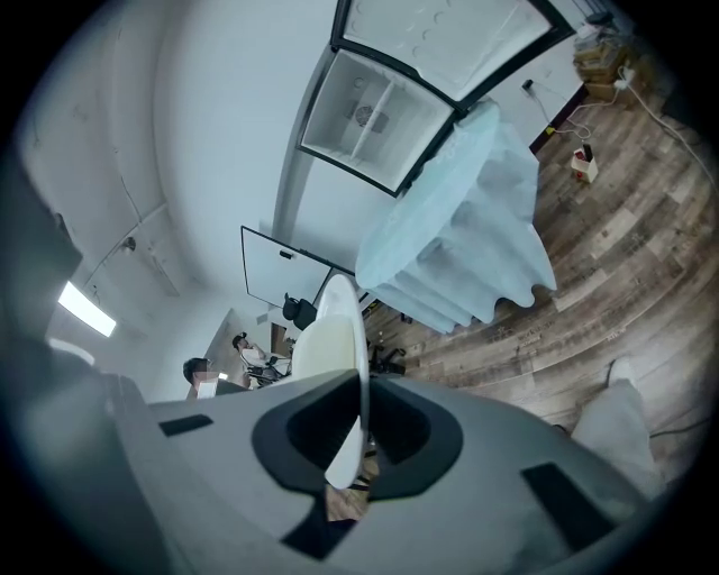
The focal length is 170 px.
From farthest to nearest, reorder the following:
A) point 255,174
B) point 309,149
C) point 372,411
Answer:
point 255,174, point 309,149, point 372,411

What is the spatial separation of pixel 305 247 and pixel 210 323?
2398 mm

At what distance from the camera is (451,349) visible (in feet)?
3.10

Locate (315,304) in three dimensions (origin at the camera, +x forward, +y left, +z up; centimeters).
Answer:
(200.1, 54.8, -24.0)

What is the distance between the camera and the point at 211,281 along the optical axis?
239.4cm

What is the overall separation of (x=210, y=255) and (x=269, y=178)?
64.15 inches

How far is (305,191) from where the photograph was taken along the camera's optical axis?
1.19 metres

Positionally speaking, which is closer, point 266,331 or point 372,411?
point 372,411

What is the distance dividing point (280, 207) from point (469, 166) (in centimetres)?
141.5

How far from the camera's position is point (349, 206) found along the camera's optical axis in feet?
4.10

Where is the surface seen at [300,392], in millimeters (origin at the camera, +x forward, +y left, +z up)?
(69, 28, -50)

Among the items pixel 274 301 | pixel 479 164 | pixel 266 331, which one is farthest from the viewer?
pixel 266 331

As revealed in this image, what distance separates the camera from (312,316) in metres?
1.30

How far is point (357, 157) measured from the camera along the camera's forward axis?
2.088 ft

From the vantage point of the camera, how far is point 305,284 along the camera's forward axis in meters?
1.71

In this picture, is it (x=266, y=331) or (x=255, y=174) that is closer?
(x=255, y=174)

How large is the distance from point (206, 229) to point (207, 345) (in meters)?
1.94

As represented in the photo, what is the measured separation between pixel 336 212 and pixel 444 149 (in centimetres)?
101.9

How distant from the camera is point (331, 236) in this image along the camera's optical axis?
1500mm

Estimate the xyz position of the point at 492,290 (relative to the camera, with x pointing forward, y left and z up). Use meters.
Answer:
(0.425, -0.388, -0.015)

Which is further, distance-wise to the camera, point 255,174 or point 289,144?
point 255,174

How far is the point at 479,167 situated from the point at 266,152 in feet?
4.26

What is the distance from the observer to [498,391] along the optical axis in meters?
0.58
